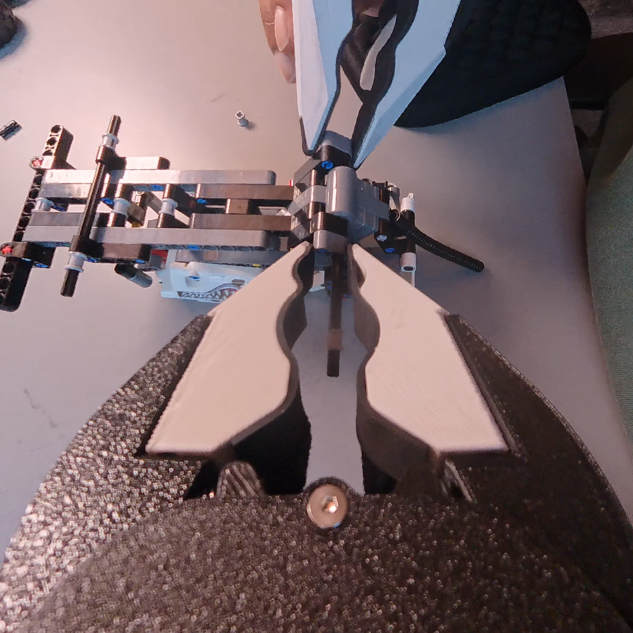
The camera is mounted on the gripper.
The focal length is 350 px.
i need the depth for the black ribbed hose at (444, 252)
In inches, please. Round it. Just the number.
7

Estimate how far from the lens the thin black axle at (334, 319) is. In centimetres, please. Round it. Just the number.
14

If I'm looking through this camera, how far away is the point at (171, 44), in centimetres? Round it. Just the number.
28

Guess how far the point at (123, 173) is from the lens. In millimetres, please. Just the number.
177

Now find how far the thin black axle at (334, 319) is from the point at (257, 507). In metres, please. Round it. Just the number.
0.09

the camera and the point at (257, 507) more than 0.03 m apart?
Yes

